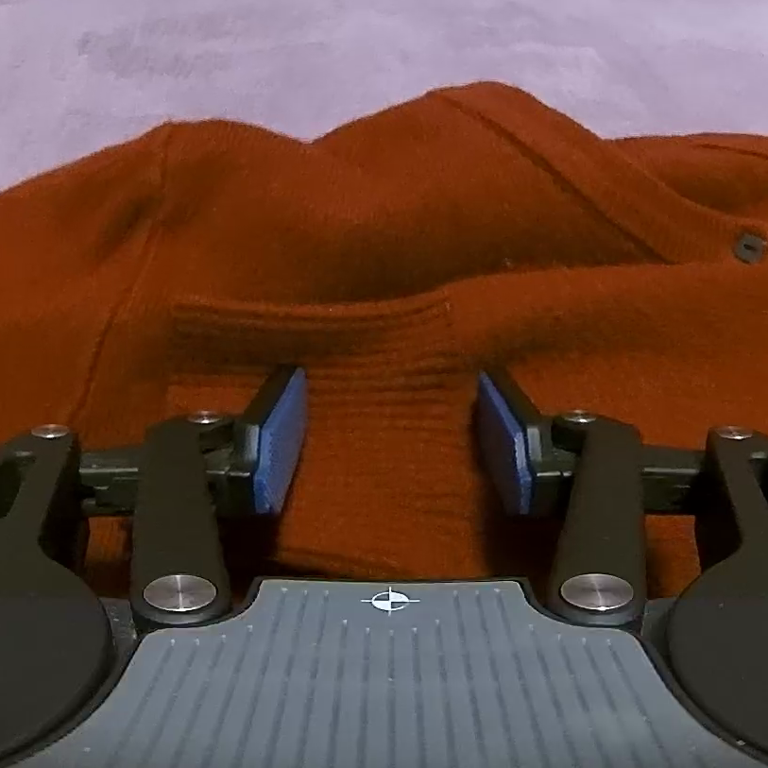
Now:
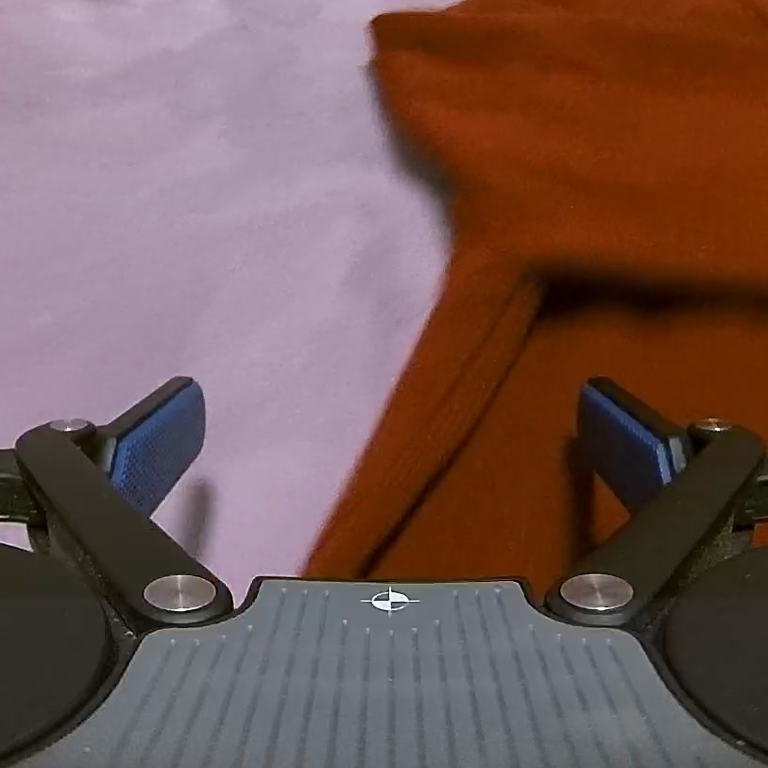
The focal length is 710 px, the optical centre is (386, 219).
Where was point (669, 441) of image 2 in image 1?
on the gripper
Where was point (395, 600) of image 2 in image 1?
on the gripper
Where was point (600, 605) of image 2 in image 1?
on the gripper
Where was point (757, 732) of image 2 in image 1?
on the gripper
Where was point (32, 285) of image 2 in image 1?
out of view
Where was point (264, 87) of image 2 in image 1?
out of view
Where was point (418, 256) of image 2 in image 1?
out of view
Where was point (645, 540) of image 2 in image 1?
on the gripper
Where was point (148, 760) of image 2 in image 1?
on the gripper
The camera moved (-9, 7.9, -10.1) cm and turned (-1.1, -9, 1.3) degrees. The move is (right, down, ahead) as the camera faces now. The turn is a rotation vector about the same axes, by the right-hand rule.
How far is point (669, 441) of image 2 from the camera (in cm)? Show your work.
Same point in image 1: it moves with the camera, so can't triangulate
Estimated depth ~ 10.3 cm
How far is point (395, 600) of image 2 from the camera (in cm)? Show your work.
Same point in image 1: it moves with the camera, so can't triangulate
Estimated depth ~ 6.2 cm
